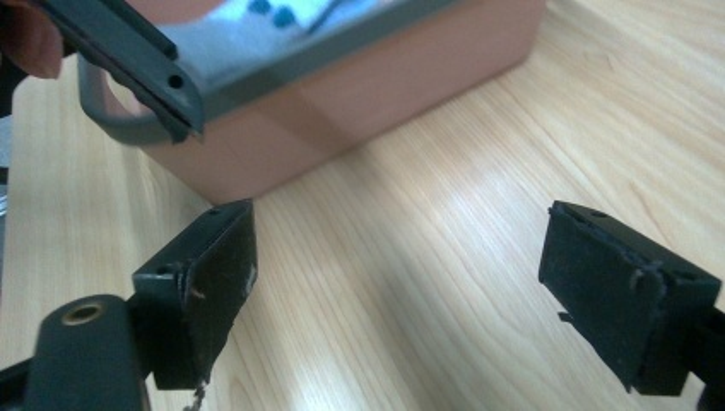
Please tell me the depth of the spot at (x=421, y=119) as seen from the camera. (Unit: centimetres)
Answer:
24.2 centimetres
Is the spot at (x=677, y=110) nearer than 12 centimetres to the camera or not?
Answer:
no
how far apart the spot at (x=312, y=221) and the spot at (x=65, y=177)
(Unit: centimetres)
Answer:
19.9 centimetres
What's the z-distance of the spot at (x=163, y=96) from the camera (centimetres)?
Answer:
8.5 centimetres
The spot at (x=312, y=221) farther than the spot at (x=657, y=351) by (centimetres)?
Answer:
15.6 centimetres
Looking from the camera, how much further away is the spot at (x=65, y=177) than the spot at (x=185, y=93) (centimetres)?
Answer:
18.6 centimetres
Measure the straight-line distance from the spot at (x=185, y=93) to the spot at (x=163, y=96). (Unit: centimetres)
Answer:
0.5 centimetres
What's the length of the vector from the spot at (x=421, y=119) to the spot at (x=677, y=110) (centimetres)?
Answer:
14.5 centimetres
